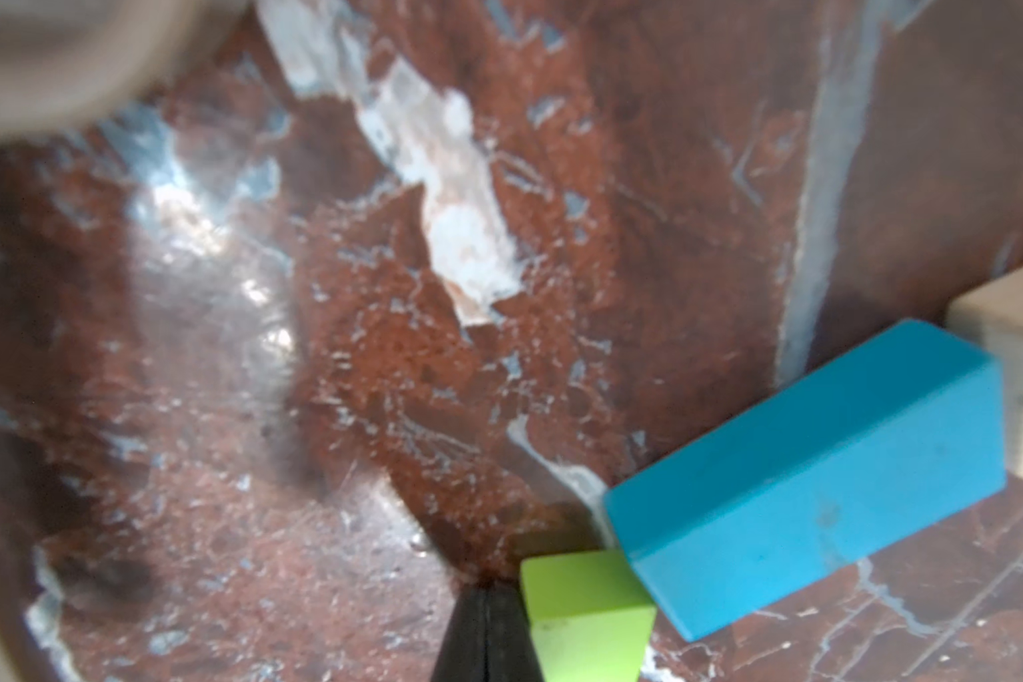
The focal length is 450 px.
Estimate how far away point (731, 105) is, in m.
0.06
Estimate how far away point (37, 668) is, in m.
0.07
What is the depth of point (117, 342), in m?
0.06
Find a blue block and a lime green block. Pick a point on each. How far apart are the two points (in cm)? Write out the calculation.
Blue block: at (871, 450), depth ≈ 6.8 cm
Lime green block: at (591, 609), depth ≈ 8.3 cm
Difference in the image plane ≈ 4.9 cm
Depth difference = 8.3 - 6.8 = 1.5 cm
Distance = √(difference in the image plane² + depth difference²) = √(4.9² + 1.5²) = 5.1 cm
